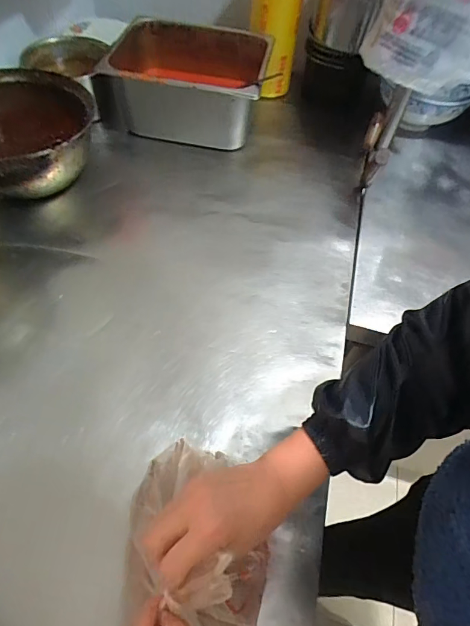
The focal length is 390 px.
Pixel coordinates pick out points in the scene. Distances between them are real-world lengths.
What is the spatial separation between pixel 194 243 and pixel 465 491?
20.97 inches

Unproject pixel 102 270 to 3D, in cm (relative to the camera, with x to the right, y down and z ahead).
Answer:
(-22.1, -7.1, 64.1)

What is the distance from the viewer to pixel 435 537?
36.5cm

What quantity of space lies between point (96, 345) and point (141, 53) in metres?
0.636

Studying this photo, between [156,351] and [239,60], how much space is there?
0.673 meters

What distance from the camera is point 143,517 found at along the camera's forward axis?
15.49 inches

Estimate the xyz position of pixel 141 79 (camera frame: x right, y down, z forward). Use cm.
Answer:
(-16.8, -41.9, 69.0)

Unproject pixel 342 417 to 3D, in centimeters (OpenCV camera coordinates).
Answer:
(8.9, 8.7, 32.0)

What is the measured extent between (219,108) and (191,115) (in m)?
0.059

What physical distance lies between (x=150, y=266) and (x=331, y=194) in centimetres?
39.0

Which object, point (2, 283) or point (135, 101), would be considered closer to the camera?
point (2, 283)

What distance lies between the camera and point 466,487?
338mm

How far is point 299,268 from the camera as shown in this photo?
26.72 inches

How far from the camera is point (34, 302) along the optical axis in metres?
0.605

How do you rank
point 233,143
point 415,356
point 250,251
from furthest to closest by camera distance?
point 233,143, point 250,251, point 415,356

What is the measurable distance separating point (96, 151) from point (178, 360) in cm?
47.4

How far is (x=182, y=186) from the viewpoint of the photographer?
741 mm

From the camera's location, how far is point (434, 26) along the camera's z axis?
0.575 m

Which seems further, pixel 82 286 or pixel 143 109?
pixel 143 109

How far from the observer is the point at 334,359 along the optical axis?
0.589 metres

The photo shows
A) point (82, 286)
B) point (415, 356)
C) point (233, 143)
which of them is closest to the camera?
point (415, 356)

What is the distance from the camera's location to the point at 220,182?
768mm

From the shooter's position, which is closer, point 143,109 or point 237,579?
point 237,579
